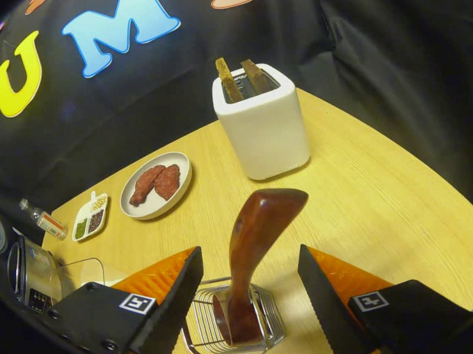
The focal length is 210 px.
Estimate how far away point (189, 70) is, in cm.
59.1
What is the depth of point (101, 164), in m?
0.625
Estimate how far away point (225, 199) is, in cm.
37.4
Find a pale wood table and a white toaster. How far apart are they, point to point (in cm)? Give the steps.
Pale wood table: pixel (382, 199), depth ≈ 26.1 cm
White toaster: pixel (263, 126), depth ≈ 28.8 cm
Offset across the image ≈ 21.7 cm
Depth offset = 28.8 - 26.1 = 2.7 cm
Total distance = √(offset across the image² + depth offset²) = √(21.7² + 2.7²) = 21.9 cm
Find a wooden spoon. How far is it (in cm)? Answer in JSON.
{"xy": [254, 250], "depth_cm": 9.7}
